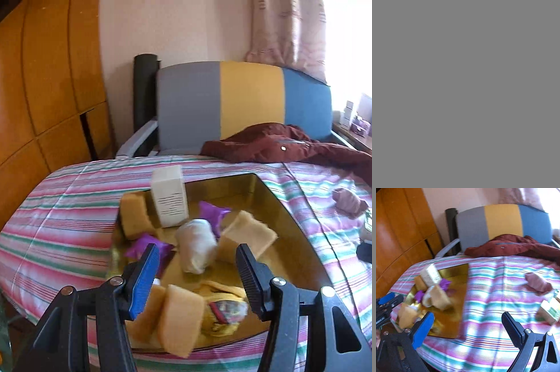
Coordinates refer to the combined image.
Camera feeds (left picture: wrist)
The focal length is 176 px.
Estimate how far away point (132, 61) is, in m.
0.92
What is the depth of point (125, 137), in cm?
133.1
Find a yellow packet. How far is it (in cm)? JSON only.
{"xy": [224, 312], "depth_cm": 15.5}
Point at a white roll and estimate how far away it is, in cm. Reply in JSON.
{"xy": [197, 245], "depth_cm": 22.9}
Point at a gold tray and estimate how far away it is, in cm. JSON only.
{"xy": [281, 217], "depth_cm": 27.2}
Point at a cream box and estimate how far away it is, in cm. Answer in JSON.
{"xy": [170, 197], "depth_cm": 27.7}
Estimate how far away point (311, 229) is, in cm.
28.6
